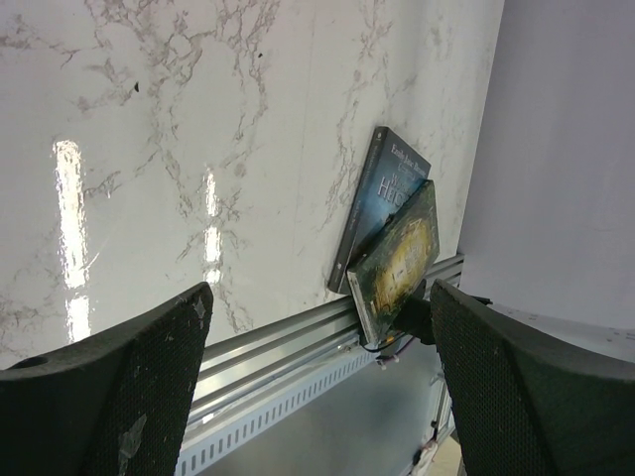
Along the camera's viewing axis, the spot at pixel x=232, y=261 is 371 mm out.
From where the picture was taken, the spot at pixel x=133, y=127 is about 273 mm away.
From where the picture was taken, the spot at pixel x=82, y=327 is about 279 mm away.
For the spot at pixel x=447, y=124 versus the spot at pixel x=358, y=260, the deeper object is the spot at pixel x=447, y=124.
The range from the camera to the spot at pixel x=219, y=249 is 356 mm.
